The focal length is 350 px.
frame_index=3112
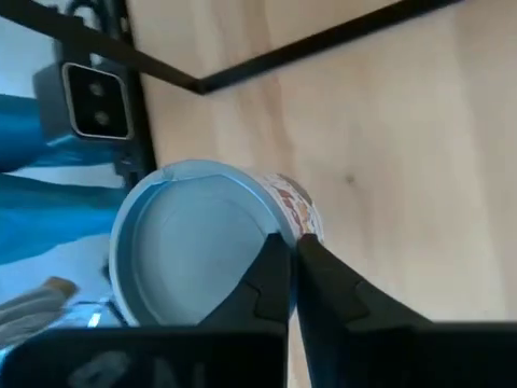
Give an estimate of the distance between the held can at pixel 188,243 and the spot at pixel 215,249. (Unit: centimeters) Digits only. 1.0
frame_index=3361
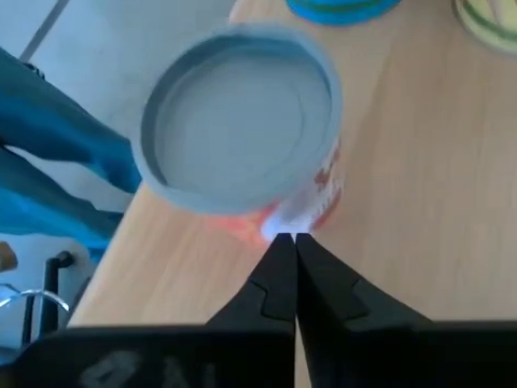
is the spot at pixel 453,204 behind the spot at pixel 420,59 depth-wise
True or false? false
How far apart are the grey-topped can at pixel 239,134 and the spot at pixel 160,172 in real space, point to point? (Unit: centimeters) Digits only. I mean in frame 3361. 2.9
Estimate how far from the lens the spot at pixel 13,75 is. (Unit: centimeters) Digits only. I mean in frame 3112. 132.3
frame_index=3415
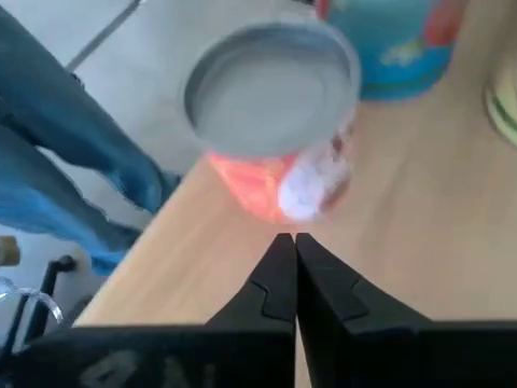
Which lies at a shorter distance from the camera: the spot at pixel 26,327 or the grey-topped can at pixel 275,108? grey-topped can at pixel 275,108
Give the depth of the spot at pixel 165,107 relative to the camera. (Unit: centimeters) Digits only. 143.2
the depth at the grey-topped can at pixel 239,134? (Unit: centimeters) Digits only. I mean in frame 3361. 11.5
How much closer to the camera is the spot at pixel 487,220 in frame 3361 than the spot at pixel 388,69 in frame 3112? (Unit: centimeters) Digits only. 6.1
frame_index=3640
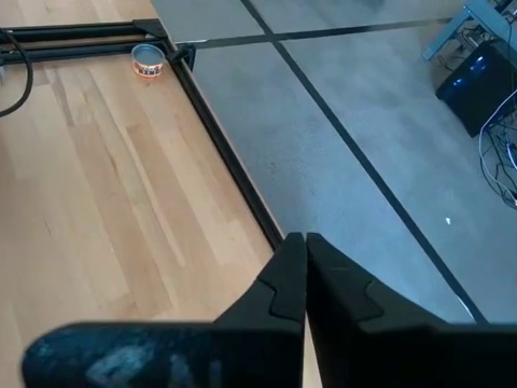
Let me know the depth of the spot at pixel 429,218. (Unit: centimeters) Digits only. 199.2
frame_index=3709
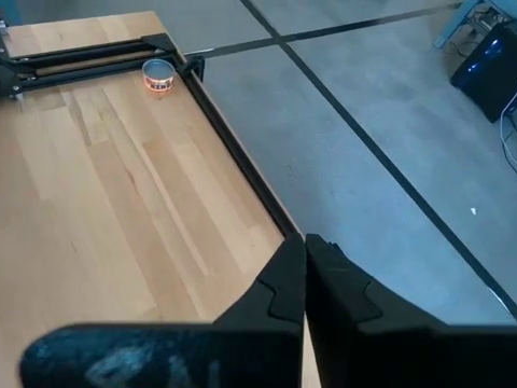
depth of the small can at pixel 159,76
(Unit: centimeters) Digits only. 72.6
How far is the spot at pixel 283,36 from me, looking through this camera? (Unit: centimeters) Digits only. 243.9
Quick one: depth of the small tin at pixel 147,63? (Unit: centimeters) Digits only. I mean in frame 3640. 71.5
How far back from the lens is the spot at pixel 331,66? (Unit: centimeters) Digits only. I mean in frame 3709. 237.8
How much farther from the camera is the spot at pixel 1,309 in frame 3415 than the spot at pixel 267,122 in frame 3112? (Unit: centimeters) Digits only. 96.9
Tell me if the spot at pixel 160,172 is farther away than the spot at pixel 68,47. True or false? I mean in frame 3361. false
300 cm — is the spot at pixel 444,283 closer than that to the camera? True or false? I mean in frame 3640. true
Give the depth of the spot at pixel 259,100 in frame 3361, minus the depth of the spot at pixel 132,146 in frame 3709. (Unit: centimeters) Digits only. -54.2
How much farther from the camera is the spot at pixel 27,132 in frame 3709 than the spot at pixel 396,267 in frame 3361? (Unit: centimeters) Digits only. 49.6
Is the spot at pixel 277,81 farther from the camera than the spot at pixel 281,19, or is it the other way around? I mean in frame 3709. spot at pixel 281,19
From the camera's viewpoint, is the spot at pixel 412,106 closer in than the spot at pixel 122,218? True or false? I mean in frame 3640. false
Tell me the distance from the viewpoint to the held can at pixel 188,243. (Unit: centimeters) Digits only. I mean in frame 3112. 11.9
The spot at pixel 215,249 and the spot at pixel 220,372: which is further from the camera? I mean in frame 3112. spot at pixel 215,249
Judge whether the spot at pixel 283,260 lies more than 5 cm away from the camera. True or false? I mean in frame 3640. true
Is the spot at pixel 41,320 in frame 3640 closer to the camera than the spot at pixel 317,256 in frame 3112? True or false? false
